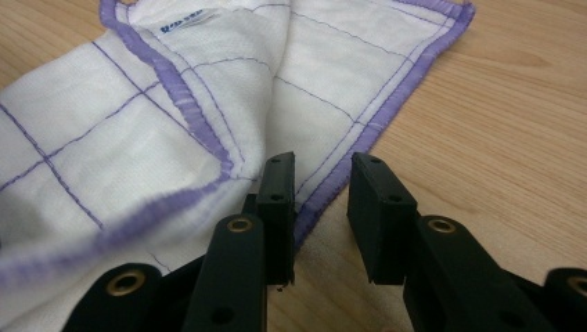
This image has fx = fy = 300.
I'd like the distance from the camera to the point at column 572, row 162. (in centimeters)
About 11.8 centimeters.

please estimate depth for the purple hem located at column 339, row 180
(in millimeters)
118 millimeters.

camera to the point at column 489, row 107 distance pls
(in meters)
Its depth is about 0.133 meters.

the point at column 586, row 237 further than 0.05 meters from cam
Yes.

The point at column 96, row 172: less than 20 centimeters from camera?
Yes.

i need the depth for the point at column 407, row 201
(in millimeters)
Around 70 millimeters.

